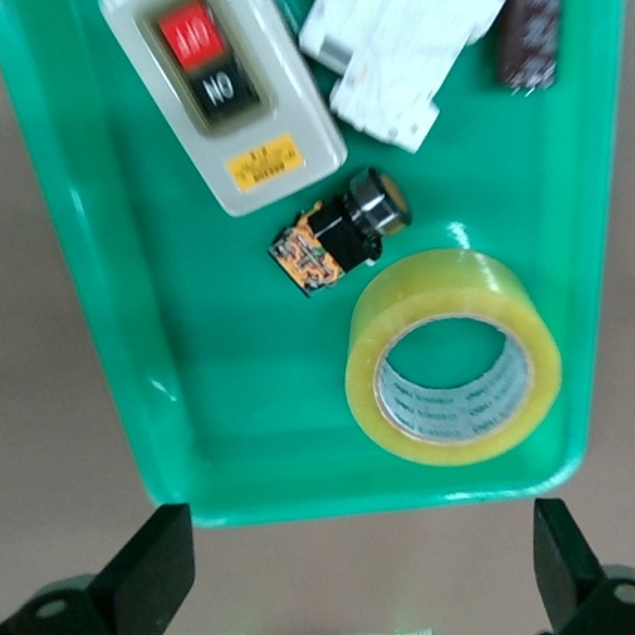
Give me the width of the tape @ [468, 422], please. (in mm)
The tape @ [468, 422] measures 106 millimeters across.
what depth is the green tray @ [200, 325] at
(in mm)
The depth of the green tray @ [200, 325] is 327 millimeters.
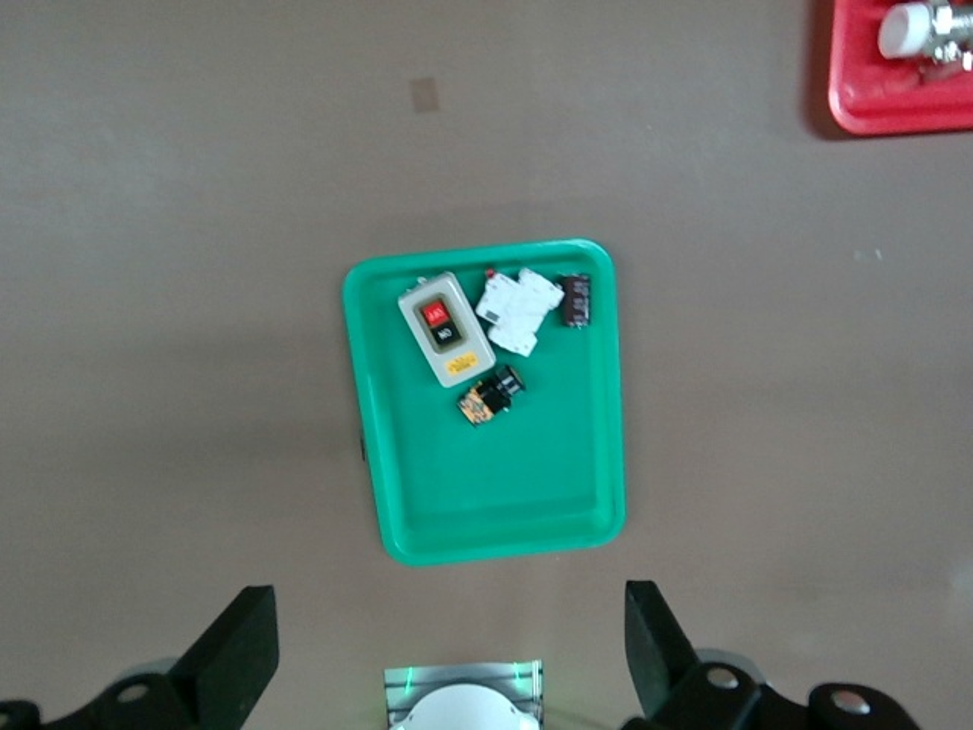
Give me the width of the green tray @ [525, 482], please. (in mm)
The green tray @ [525, 482] measures 264 millimeters across.
what depth is the green tray @ [525, 482] at
(in mm)
The depth of the green tray @ [525, 482] is 650 millimeters.
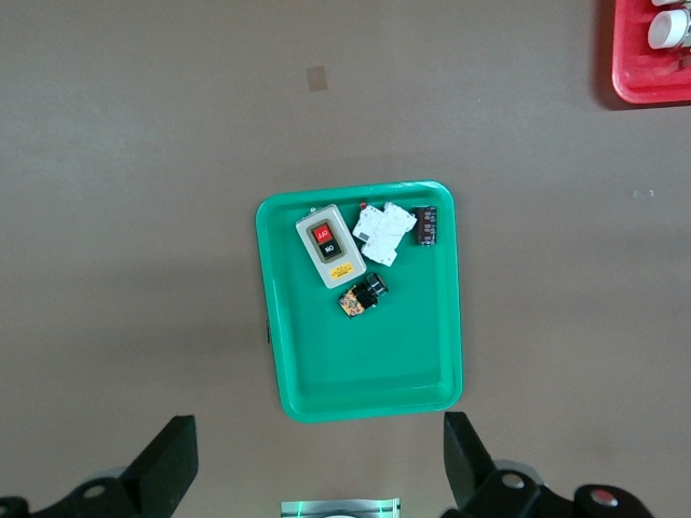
what depth is the green tray @ [384, 362] at
(in mm)
The depth of the green tray @ [384, 362] is 620 millimeters.
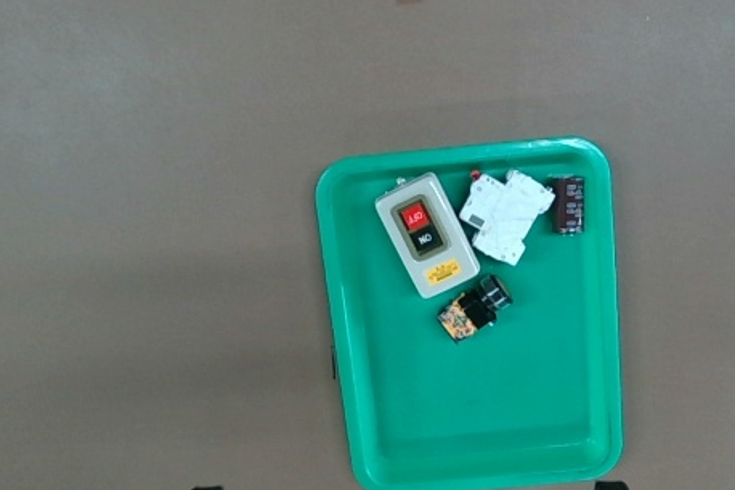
what depth is the green tray @ [517, 405] at
(in mm)
The depth of the green tray @ [517, 405] is 620 millimeters.
